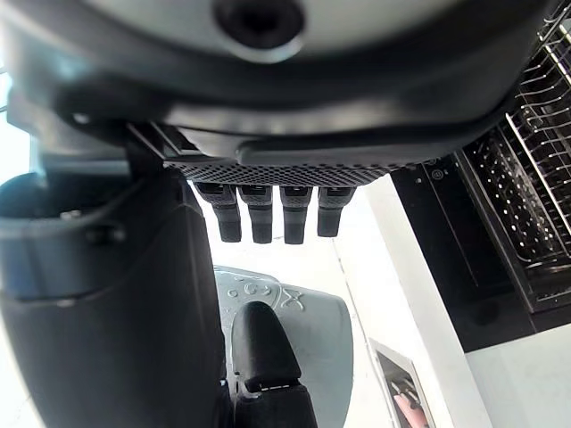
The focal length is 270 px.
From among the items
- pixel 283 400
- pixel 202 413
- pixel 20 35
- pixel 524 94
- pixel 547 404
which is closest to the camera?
pixel 20 35

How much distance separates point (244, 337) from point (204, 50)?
103 millimetres

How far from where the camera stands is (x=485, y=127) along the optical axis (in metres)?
0.057

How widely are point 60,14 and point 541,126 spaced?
54.8 cm

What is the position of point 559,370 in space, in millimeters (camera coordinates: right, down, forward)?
(270, 143, 255)

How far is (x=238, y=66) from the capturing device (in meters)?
0.043

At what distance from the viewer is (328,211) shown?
155 millimetres

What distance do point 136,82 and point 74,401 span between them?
0.060 meters

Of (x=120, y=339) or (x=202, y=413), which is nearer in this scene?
(x=120, y=339)

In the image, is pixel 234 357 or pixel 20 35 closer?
pixel 20 35

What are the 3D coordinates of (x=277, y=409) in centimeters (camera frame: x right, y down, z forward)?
(-0.2, 6.3, 9.2)

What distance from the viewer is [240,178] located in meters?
0.095

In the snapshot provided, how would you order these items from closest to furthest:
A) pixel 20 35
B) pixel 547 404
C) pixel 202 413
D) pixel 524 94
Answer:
pixel 20 35 → pixel 202 413 → pixel 547 404 → pixel 524 94

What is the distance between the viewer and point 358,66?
0.143 feet

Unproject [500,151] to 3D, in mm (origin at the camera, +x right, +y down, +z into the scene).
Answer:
(313, -107, 387)

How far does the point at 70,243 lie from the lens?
0.043 meters

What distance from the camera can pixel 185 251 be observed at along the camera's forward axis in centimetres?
6.1

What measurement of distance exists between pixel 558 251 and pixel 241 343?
42.7 cm

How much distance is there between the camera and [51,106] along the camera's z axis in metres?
0.045

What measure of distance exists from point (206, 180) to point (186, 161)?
1.06 inches

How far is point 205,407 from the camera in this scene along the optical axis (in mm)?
73

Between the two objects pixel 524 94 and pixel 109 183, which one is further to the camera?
pixel 524 94
